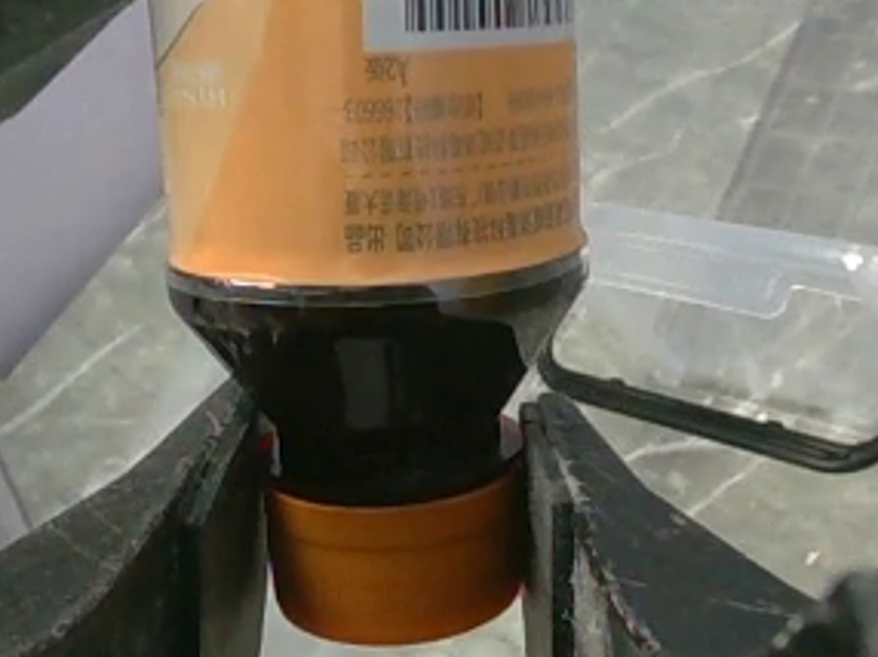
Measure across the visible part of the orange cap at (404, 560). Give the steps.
True size: about 2.7 cm
Opposite edges: (273, 577), (520, 546)
Size in pixels = sqrt((520 - 273)^2 + (577 - 546)^2) = 249 px
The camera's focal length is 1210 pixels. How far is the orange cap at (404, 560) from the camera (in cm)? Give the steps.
Depth = focal length * true size / size in pixels = 1210 * 2.7 / 249 = 13.1 cm
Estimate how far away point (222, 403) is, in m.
0.136
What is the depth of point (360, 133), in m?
0.107
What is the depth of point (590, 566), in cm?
8.8
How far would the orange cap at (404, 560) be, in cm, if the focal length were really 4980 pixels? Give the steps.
Depth = focal length * true size / size in pixels = 4980 * 2.7 / 249 = 54.0 cm
